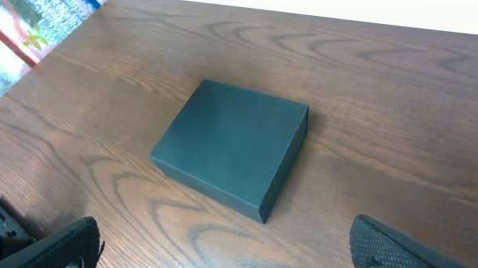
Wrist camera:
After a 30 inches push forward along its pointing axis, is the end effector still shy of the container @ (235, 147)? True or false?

False

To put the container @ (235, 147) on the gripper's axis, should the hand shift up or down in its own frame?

down

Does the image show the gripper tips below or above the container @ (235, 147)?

Below

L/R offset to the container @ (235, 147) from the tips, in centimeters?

right: 2.0

